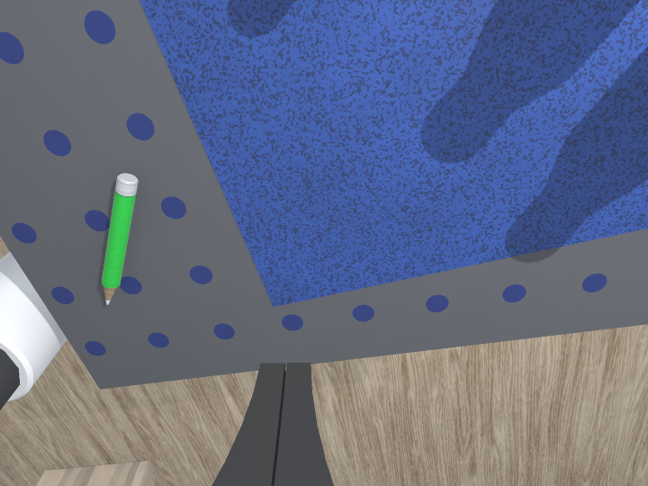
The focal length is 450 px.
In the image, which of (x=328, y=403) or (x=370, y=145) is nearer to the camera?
(x=370, y=145)

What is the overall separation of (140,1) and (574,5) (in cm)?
22.3

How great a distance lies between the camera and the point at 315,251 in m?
0.31

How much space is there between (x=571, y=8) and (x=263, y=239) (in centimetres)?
21.9

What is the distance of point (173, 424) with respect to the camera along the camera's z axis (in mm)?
1902

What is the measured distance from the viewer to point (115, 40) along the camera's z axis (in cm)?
24.4

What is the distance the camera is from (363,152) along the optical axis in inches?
10.71

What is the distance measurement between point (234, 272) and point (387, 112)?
0.15 meters

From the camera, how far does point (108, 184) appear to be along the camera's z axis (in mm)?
289

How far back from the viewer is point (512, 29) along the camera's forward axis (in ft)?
0.77

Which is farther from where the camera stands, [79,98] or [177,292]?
[177,292]

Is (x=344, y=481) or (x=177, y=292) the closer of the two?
(x=177, y=292)

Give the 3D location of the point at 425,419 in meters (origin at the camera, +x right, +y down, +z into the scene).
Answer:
(0.414, 0.724, 1.839)

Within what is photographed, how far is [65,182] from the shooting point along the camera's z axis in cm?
28.9

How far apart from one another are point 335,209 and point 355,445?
1882 millimetres

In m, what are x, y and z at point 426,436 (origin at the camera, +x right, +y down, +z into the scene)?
(0.430, 0.813, 1.892)

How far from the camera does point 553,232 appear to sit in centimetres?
29.7
